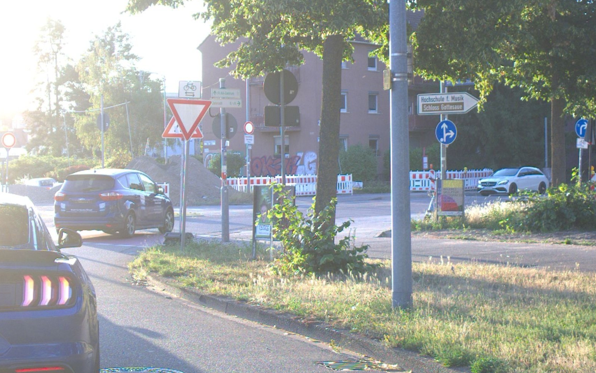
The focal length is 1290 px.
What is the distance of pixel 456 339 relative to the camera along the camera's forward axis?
406 inches

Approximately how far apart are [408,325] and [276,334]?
1.46 meters

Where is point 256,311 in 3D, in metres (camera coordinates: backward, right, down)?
(-13.32, -0.43, 1.28)

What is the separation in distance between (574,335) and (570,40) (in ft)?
57.9

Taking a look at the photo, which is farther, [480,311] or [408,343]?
[480,311]

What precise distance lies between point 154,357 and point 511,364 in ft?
9.95

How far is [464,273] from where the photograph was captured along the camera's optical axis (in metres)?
17.1

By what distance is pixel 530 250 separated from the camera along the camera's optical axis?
2218 centimetres

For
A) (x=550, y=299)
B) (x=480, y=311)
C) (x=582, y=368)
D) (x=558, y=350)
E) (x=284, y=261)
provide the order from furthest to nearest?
(x=284, y=261) → (x=550, y=299) → (x=480, y=311) → (x=558, y=350) → (x=582, y=368)

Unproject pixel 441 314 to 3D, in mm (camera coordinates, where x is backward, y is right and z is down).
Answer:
(-12130, 1346, 1187)

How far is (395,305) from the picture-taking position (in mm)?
13089

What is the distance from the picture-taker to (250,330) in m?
12.4

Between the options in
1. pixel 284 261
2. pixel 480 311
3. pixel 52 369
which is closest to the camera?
pixel 52 369

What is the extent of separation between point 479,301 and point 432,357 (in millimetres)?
3895

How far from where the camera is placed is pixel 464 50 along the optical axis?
16.1 metres

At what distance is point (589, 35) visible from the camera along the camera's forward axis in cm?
2651

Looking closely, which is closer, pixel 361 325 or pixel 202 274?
pixel 361 325

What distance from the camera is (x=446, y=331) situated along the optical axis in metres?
10.8

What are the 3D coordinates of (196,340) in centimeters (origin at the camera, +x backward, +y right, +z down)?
(-1158, -91, 137)

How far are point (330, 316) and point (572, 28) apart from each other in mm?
16184

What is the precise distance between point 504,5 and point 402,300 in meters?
3.73

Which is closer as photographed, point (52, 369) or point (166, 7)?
point (52, 369)

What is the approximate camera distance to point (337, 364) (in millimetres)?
10239
